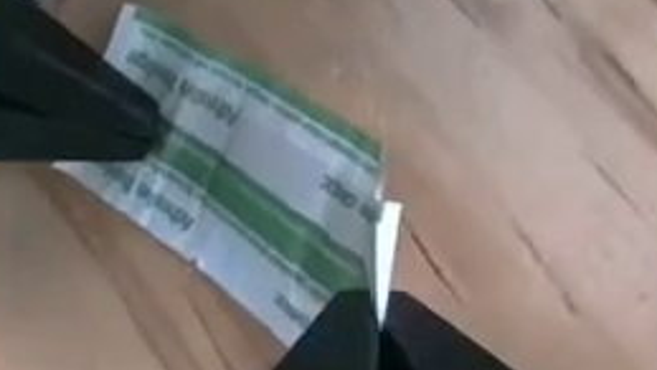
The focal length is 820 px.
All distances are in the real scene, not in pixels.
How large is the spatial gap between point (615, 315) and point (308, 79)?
57mm

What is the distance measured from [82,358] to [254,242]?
0.143 ft

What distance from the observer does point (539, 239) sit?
11.2 cm

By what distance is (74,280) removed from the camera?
15.0cm

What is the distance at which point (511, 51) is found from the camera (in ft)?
0.382

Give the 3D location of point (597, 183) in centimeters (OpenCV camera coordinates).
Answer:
(3.5, 0.0, 10.9)

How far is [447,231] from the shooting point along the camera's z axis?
0.388 feet

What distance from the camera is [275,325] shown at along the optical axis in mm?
128

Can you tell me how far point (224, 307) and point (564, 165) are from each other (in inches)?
2.28

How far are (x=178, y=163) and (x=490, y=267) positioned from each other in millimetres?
57

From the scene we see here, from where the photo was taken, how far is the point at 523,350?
112 millimetres

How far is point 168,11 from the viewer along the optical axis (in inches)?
5.75

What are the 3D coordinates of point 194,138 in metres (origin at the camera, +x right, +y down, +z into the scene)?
(-0.023, -0.008, 0.139)

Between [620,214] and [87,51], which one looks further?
[87,51]

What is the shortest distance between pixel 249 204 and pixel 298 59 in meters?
0.024

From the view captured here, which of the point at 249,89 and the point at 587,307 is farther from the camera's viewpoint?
the point at 249,89

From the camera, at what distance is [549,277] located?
11.1 cm

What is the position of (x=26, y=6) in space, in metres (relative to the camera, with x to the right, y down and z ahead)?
(-0.049, -0.029, 0.131)

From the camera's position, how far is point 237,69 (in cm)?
13.7

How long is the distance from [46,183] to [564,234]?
9.8 centimetres

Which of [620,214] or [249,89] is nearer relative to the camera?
[620,214]
